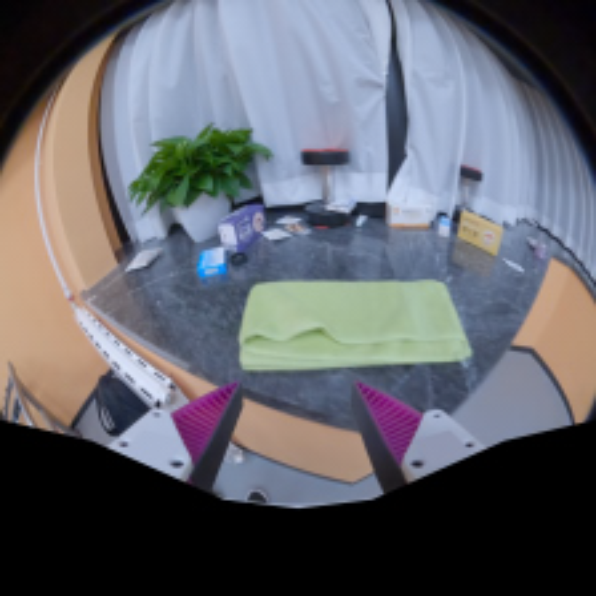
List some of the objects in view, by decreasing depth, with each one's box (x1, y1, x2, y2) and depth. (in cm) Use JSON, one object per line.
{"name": "black round stand", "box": [303, 202, 351, 229], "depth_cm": 74.3}
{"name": "white tissue box", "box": [386, 202, 436, 229], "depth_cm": 71.8}
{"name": "white packet", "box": [325, 197, 357, 213], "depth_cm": 71.6}
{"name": "small white bottle", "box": [439, 216, 452, 237], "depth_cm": 67.1}
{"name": "purple box", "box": [218, 205, 266, 253], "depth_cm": 63.1}
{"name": "yellow box", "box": [458, 210, 503, 255], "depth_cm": 57.8}
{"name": "blue box", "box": [197, 247, 226, 279], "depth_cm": 57.2}
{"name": "potted green plant", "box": [128, 125, 271, 242], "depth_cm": 56.8}
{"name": "white power strip", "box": [74, 306, 186, 410], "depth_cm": 46.6}
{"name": "green towel", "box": [239, 282, 471, 370], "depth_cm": 35.3}

